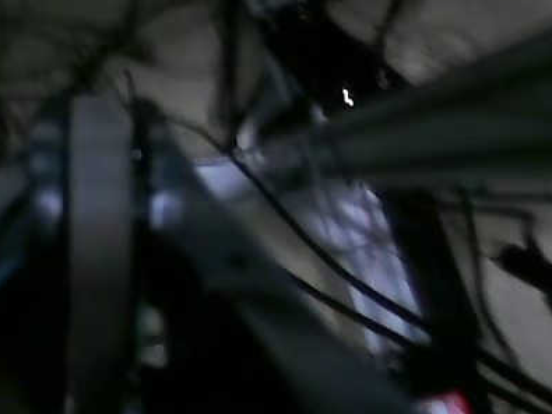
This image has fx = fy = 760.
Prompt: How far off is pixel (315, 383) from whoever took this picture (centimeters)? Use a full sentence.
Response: The distance between the lens and pixel (315, 383) is 7.1 cm.

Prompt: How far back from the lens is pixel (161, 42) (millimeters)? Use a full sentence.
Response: In camera coordinates, pixel (161, 42) has a depth of 786 mm.

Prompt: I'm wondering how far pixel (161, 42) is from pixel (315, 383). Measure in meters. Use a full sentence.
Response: The real-world distance between pixel (315, 383) and pixel (161, 42) is approximately 0.749 m.

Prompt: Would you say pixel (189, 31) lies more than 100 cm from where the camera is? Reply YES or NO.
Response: NO

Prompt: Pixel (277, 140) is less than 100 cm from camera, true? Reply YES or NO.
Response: YES

